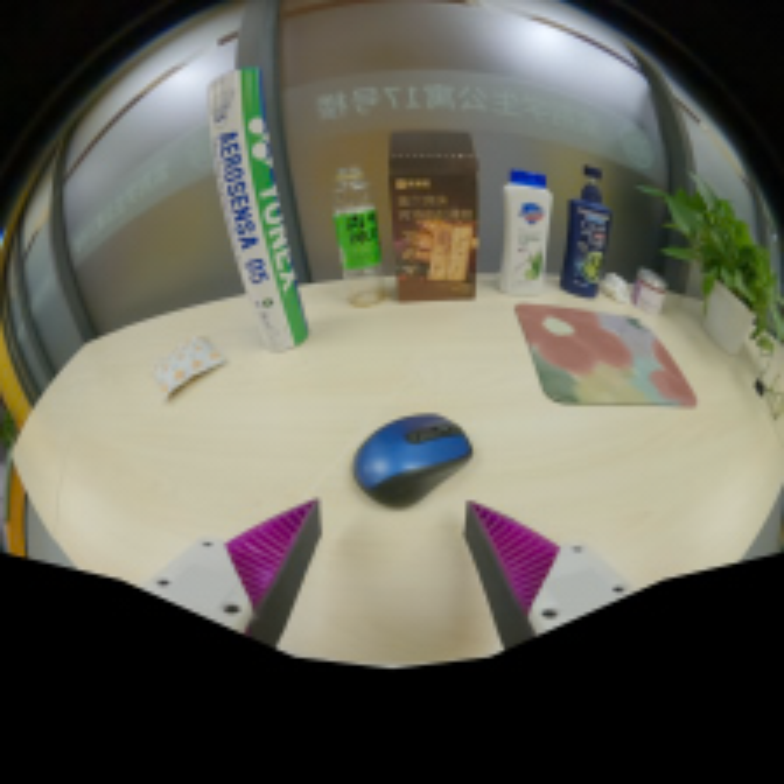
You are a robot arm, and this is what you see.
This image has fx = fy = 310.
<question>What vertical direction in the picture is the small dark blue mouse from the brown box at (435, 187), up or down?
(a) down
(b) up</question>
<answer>a</answer>
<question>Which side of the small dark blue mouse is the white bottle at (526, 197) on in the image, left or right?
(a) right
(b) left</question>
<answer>a</answer>
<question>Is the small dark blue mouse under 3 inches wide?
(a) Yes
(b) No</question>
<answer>a</answer>
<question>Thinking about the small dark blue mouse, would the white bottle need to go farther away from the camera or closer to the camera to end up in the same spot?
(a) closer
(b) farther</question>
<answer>a</answer>
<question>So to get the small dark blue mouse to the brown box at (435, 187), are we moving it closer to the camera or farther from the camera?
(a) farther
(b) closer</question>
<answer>a</answer>
